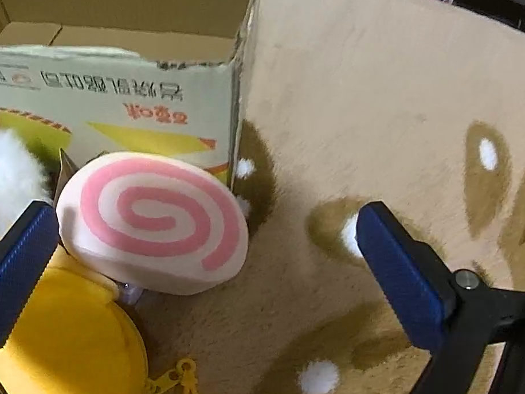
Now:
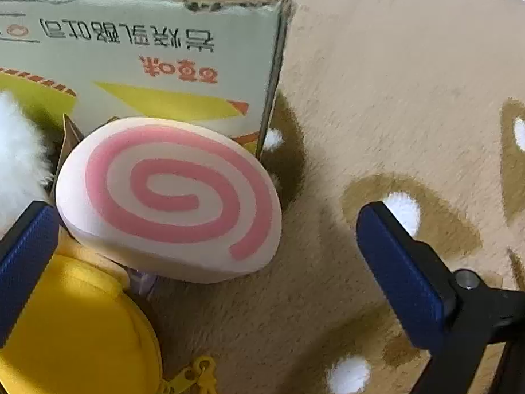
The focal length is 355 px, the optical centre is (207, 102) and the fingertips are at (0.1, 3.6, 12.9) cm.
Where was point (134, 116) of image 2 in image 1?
[120, 150]
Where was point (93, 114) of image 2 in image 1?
[85, 149]
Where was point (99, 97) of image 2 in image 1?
[90, 134]
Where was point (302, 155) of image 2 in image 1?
[273, 181]
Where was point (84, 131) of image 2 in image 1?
[78, 163]
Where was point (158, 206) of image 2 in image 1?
[141, 226]
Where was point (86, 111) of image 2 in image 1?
[79, 146]
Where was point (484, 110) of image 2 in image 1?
[448, 134]
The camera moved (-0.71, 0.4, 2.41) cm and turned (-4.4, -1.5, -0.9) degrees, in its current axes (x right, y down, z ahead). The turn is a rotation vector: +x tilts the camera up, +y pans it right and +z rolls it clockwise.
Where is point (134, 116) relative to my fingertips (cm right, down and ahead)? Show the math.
Match in image 1: (120, 150)
Lens distortion: small
With the camera's turn undone = (120, 150) rotated by (4.4, 1.5, 0.9) degrees = (130, 121)
Disparity in y = 121 - 116 = 5 px, too small to triangulate
Estimated depth ≈ 14.5 cm
Right of the camera = (x - centre x) × depth / focal length = (134 - 207) × 14.5 / 355 = -3.0 cm
Down from the camera = (y - centre y) × depth / focal length = (116 - 102) × 14.5 / 355 = 0.6 cm
From the fingertips = (right, down, depth) - fingertips = (-3.0, 0.6, 14.5) - (0.1, 3.6, 12.9) = (-3.1, -3.0, 1.6) cm
If I closed now, would that point be between the fingertips? no
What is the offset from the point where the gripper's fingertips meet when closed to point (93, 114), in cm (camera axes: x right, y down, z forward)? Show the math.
Match in image 1: (85, 149)
Lens distortion: small
With the camera's turn undone = (85, 149) rotated by (4.4, 1.5, 0.9) degrees = (96, 119)
Disparity in y = 119 - 114 = 5 px, too small to triangulate
Estimated depth ≈ 15.2 cm
Right of the camera ≈ -5.1 cm
Down from the camera ≈ 0.6 cm
From the fingertips = (right, down, depth) - fingertips = (-5.1, 0.6, 15.2) - (0.1, 3.6, 12.9) = (-5.2, -3.0, 2.3) cm
If I closed now, would that point be between the fingertips? no
